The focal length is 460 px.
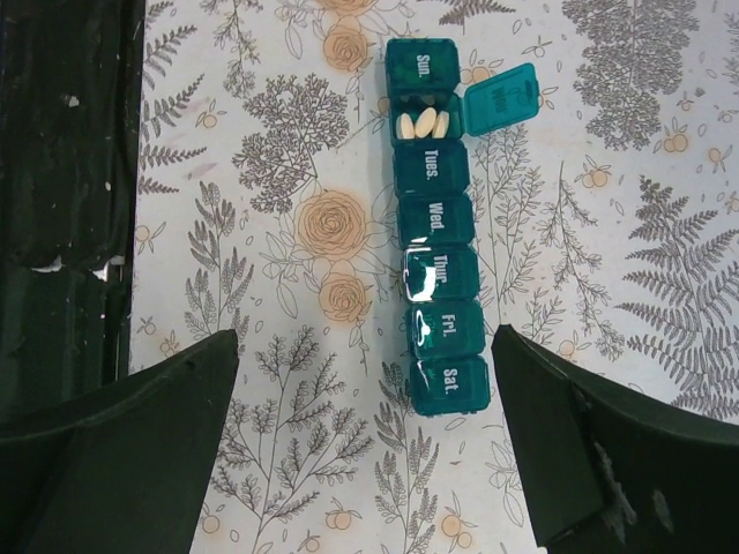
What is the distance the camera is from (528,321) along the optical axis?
10.28 inches

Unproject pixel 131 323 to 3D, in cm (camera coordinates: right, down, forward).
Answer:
(-12.8, 2.2, 24.2)

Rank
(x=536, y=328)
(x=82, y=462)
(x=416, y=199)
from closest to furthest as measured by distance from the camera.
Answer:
(x=82, y=462), (x=416, y=199), (x=536, y=328)

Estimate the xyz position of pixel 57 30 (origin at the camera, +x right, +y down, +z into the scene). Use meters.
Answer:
(-0.175, -0.141, 0.252)

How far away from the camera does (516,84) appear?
0.740 ft

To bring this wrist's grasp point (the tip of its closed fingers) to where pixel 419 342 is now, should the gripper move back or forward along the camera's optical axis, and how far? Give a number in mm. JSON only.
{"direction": "forward", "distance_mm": 77}

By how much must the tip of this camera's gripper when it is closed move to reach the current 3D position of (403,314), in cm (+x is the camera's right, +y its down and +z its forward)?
(2.0, -0.1, 10.5)

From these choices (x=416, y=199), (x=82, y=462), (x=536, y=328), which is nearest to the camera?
(x=82, y=462)

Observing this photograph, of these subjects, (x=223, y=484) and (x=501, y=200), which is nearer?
(x=223, y=484)

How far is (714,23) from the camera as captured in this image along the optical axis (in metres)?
0.289

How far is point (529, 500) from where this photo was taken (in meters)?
0.118

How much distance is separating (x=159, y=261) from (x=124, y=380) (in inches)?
6.29

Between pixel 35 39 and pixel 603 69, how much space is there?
1.090 feet

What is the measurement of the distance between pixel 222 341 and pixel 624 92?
11.12 inches

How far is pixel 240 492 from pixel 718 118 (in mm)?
363

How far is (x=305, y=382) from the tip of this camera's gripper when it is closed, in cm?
10.9

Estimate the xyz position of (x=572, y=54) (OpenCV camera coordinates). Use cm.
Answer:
(12.5, -14.1, 27.8)

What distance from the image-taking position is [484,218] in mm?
264

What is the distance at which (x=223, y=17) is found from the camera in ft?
0.851

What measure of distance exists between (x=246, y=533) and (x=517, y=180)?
24.8 cm

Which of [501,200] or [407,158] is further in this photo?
[501,200]

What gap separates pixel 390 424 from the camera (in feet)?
0.818

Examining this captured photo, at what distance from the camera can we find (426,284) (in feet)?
0.763

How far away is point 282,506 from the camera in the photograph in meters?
0.241

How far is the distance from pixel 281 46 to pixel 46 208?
0.519ft

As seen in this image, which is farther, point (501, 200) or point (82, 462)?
point (501, 200)

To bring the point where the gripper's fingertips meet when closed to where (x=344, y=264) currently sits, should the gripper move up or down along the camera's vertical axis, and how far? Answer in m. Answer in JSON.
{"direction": "up", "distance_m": 0.029}
